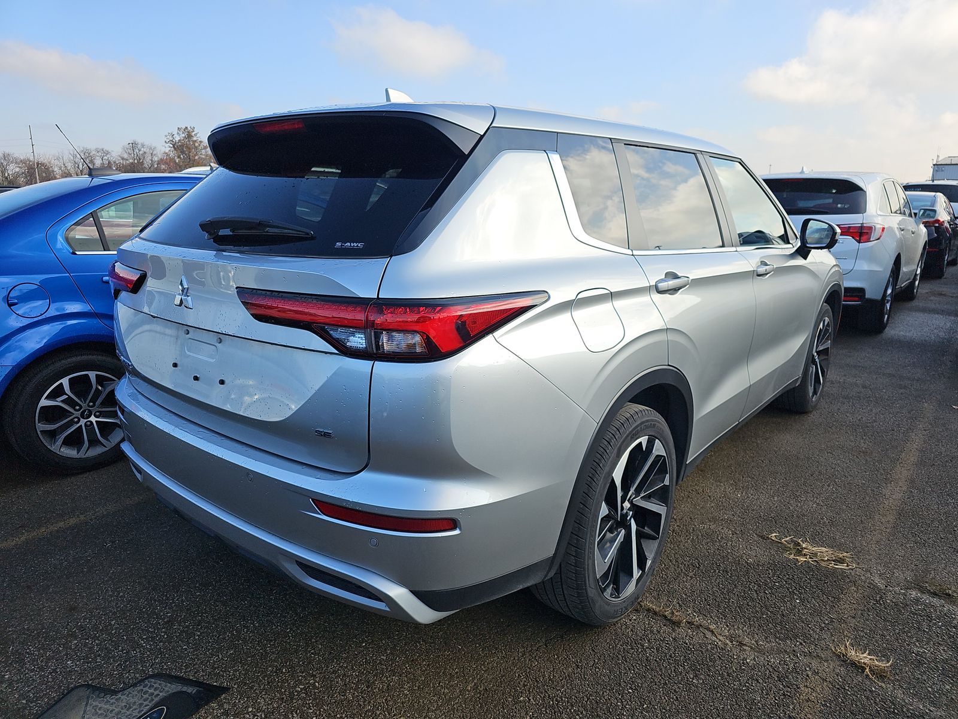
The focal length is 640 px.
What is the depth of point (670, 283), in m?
1.960
